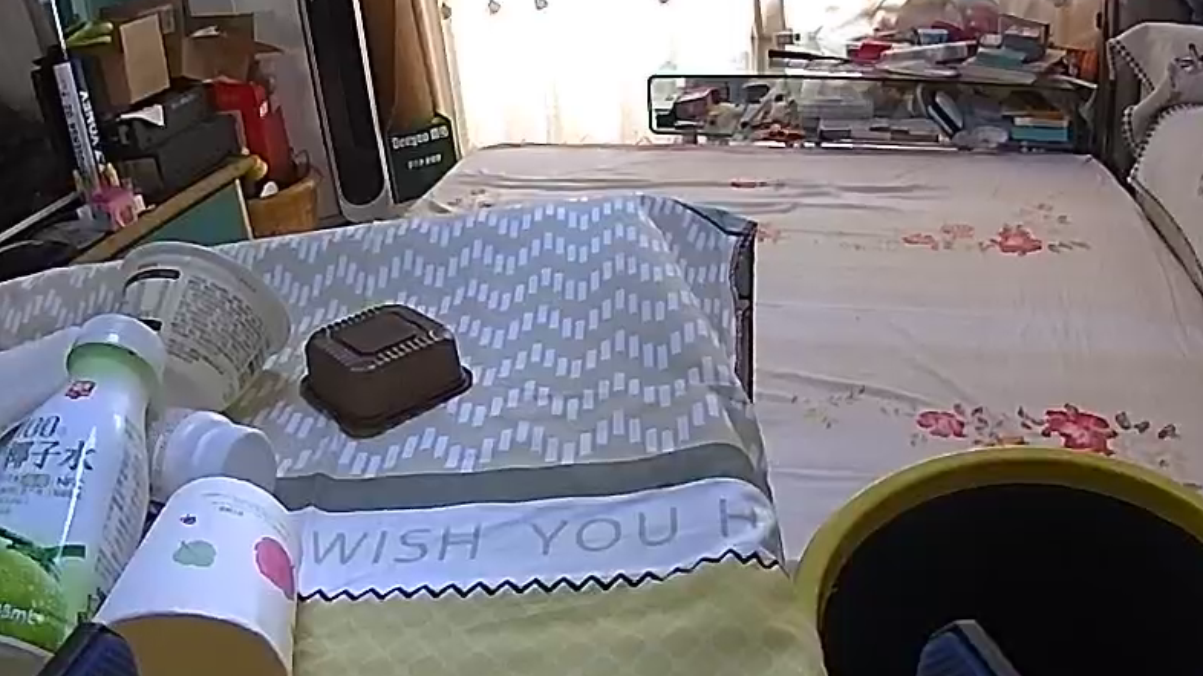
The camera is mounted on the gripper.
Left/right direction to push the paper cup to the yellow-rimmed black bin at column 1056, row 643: right.
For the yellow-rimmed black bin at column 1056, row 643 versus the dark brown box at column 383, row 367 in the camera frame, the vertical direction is down.
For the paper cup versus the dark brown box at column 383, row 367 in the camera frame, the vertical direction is down.
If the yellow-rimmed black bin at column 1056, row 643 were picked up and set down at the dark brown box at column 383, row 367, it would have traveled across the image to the left.
